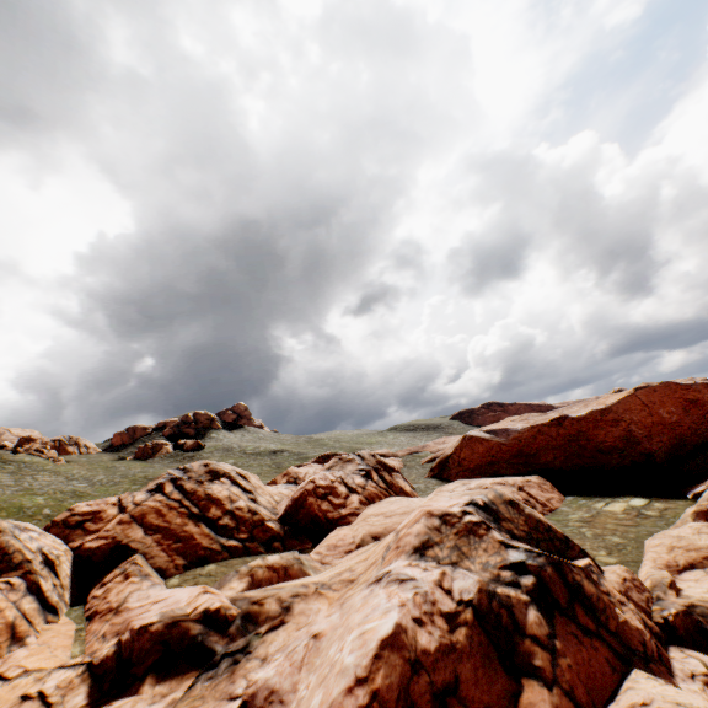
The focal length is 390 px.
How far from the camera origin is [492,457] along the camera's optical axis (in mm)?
46227

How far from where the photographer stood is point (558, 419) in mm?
44268

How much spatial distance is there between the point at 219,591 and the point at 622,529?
90.9 feet

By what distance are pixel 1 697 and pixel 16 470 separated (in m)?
54.2

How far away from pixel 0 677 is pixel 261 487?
22500mm

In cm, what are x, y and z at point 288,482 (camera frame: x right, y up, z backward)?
(-777, -1566, -4636)

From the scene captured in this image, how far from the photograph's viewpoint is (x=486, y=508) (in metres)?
17.0

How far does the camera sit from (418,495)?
130 feet

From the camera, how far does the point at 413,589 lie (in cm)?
1197

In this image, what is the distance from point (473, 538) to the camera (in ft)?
48.4

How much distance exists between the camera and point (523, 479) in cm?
3653

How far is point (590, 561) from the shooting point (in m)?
16.1

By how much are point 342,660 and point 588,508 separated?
31.3m

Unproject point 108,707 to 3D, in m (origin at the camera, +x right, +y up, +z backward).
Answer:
(-8.66, -12.60, -13.58)

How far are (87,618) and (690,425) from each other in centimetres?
5747

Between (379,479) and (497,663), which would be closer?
(497,663)

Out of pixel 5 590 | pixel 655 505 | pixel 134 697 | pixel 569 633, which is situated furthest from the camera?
pixel 655 505

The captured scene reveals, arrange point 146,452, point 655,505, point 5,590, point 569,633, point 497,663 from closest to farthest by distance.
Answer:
point 497,663
point 569,633
point 5,590
point 655,505
point 146,452

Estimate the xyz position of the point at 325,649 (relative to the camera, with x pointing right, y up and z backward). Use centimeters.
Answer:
(-96, -1001, -1277)

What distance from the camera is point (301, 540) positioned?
30.5 m

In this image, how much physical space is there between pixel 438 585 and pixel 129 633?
42.8 feet

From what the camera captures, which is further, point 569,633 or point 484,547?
point 484,547
